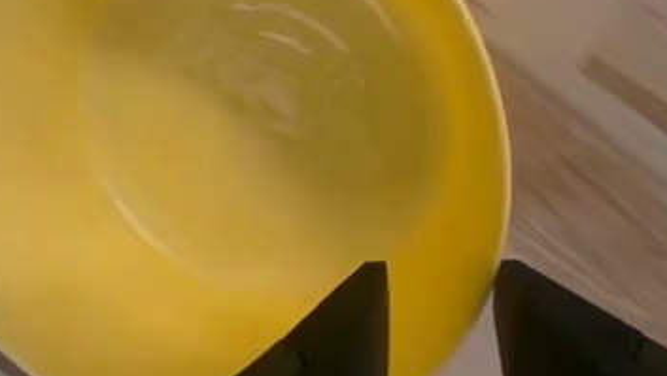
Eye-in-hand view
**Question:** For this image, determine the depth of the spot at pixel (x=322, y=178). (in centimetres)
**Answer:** 15.1

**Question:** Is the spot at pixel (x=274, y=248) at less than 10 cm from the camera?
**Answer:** No

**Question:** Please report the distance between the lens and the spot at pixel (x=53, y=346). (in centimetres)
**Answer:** 13.1

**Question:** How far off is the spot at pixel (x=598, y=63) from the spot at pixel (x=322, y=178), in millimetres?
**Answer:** 69

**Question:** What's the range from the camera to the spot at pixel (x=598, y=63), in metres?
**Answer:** 0.132

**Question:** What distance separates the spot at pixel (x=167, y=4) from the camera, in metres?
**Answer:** 0.143

